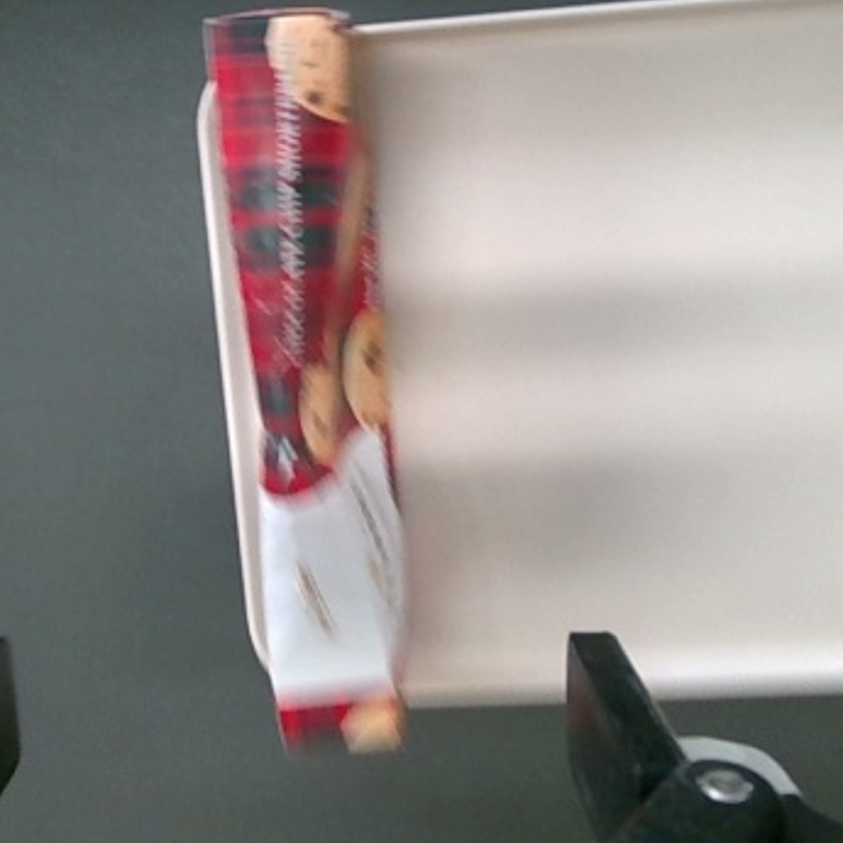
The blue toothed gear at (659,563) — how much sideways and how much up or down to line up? I don't see any blue toothed gear in this image.
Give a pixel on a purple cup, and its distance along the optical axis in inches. The camera can't see the purple cup from here.
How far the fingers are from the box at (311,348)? The box at (311,348) is 5.3 inches away.
